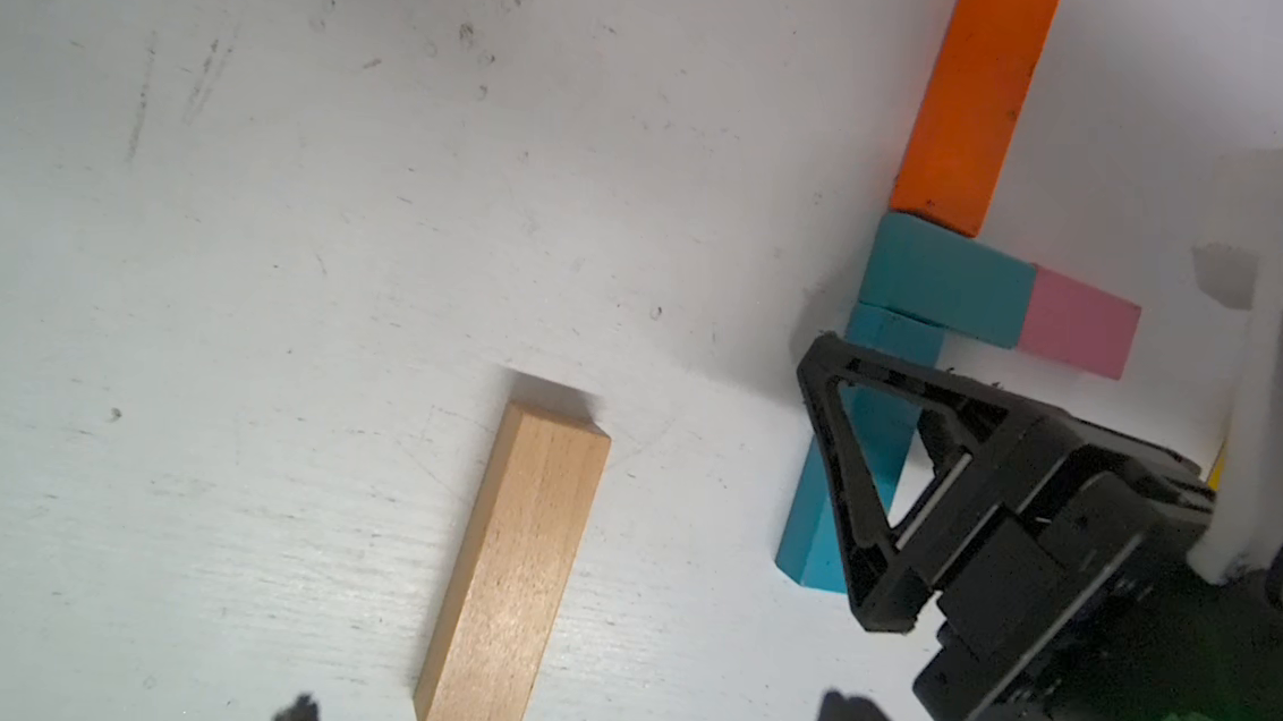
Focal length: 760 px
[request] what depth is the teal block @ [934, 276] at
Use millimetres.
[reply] 248mm.
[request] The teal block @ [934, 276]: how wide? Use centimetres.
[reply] 2.9cm.
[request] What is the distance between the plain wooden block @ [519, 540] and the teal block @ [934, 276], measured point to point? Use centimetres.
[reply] 15.4cm.
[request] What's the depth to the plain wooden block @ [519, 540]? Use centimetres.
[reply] 21.1cm.
